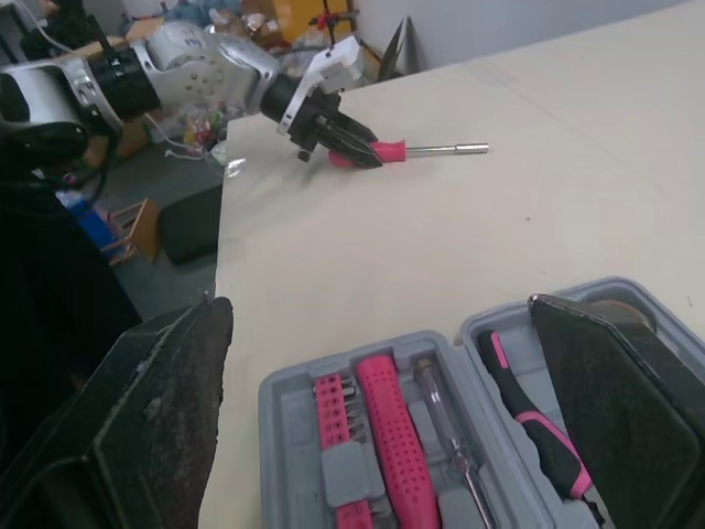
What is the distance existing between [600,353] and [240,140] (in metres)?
0.599

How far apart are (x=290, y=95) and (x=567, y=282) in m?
0.306

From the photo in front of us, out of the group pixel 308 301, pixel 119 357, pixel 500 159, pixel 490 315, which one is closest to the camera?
pixel 119 357

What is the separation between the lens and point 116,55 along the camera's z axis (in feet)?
1.199

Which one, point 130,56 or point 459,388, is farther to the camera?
point 130,56

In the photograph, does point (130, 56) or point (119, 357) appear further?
point (130, 56)

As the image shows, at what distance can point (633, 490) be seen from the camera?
0.066 metres

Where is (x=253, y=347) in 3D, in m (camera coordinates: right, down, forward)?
(-0.072, 0.059, 0.311)

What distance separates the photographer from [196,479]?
73 mm

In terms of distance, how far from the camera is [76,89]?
353 mm

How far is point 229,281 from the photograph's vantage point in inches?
14.80

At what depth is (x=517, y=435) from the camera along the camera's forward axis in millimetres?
214

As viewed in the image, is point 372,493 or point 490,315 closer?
point 372,493

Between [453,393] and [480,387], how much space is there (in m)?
0.016

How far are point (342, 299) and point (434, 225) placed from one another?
111 millimetres

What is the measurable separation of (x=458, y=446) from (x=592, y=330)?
166 millimetres

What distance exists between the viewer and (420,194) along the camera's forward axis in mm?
419

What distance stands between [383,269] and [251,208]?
0.180 metres

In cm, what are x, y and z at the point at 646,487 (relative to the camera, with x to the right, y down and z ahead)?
(4.4, 3.3, 6.3)

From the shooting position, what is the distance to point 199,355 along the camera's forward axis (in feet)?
0.262

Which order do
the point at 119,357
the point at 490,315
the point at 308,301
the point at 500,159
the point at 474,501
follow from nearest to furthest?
the point at 119,357, the point at 474,501, the point at 490,315, the point at 308,301, the point at 500,159

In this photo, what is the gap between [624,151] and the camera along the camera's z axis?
414 millimetres

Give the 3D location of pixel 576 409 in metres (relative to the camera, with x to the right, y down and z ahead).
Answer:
(0.043, 0.028, 0.082)
